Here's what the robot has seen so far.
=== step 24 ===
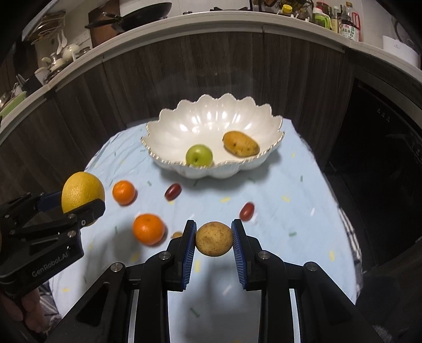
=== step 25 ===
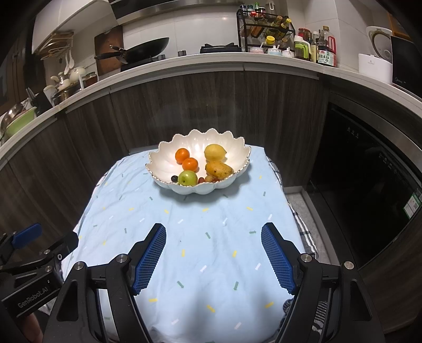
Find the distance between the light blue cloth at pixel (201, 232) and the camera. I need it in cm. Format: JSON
{"estimate_cm": 31.7}
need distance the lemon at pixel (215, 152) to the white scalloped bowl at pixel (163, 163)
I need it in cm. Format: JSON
{"estimate_cm": 15.9}
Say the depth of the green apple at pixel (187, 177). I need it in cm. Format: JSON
{"estimate_cm": 38.2}
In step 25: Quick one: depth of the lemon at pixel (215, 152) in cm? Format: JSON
{"estimate_cm": 45.6}
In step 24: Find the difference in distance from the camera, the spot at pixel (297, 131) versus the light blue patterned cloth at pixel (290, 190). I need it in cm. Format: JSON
{"estimate_cm": 38.9}
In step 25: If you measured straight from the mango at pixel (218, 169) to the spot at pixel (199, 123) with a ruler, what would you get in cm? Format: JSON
{"estimate_cm": 35.5}
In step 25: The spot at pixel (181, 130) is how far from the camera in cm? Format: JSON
{"estimate_cm": 69.6}
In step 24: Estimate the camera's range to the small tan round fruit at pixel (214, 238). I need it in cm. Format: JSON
{"estimate_cm": 10.0}
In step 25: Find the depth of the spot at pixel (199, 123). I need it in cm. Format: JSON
{"estimate_cm": 67.9}
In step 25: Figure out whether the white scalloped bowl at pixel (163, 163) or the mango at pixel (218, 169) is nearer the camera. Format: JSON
{"estimate": "mango"}
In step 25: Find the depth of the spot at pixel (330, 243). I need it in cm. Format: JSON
{"estimate_cm": 63.1}
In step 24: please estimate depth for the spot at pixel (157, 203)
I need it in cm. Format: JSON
{"estimate_cm": 26.8}
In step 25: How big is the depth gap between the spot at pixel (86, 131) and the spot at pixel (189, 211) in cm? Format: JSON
{"estimate_cm": 28.6}
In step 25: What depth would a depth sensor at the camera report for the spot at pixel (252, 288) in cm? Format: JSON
{"estimate_cm": 21.6}
